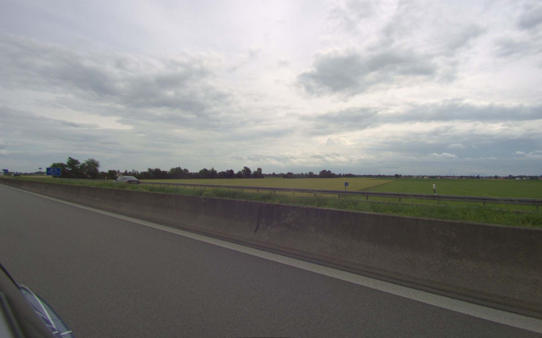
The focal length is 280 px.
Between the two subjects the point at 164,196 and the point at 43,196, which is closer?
the point at 164,196

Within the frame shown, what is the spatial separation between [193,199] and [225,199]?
95 cm

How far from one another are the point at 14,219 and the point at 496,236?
12.5m

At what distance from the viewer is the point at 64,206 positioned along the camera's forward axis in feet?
42.4

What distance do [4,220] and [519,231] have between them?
1259cm

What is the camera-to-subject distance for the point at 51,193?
18784 mm

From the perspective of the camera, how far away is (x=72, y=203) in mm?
14067

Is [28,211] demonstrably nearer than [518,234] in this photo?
No

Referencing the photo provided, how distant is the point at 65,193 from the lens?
16612 millimetres

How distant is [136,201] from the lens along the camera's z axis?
32.5 ft

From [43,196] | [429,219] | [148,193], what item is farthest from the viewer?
[43,196]

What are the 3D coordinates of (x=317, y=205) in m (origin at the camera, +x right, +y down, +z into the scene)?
(1.05, 0.76, 5.85)

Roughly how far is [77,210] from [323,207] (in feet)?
35.1

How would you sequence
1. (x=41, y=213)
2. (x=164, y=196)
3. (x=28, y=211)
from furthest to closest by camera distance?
(x=28, y=211) > (x=41, y=213) > (x=164, y=196)

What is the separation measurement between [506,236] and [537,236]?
27 cm

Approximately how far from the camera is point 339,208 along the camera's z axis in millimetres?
4836

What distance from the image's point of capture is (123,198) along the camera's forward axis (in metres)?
10.8

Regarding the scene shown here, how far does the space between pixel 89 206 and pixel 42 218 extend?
3312 millimetres

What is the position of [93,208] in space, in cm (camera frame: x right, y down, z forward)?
(-735, 166, 1191)

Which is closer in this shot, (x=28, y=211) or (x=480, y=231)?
(x=480, y=231)

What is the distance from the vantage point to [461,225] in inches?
141

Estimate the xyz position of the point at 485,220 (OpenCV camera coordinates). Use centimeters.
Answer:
(281, 65, 362)

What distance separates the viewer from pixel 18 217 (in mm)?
9707
